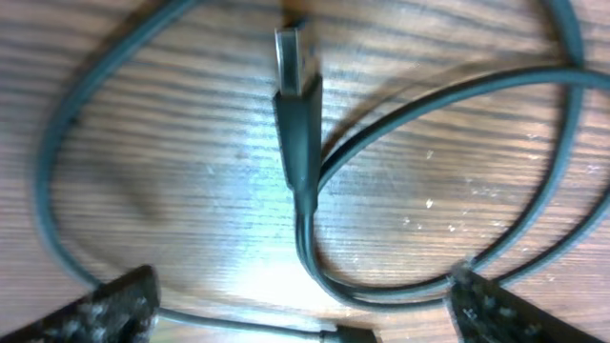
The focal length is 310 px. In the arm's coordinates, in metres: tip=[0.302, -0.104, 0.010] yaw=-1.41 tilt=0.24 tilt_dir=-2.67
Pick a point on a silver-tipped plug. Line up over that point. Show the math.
Silver-tipped plug: at (295, 37)
Where the gripper would land: (299, 234)
Offset right in the picture ≈ 0.000 m
Offset up in the picture ≈ 0.068 m
Picture right, in the arm's axes = (cos(yaw), sin(yaw)) = (cos(-1.41), sin(-1.41)) = (0.160, -0.987)
Picture up, in the arm's axes = (-sin(yaw), cos(yaw)) = (0.987, 0.160)
Move = offset right · picture right + offset up · picture up = 0.000 · (0.160, -0.987) + 0.068 · (0.987, 0.160) = (0.067, 0.011) m
New position = tip + move = (0.302, -0.104) + (0.067, 0.011) = (0.369, -0.093) m
Distance to move = √(0.067² + 0.011²) = 0.068 m
Lined up already (within 0.02 m)? 0.068 ≥ 0.02, so no
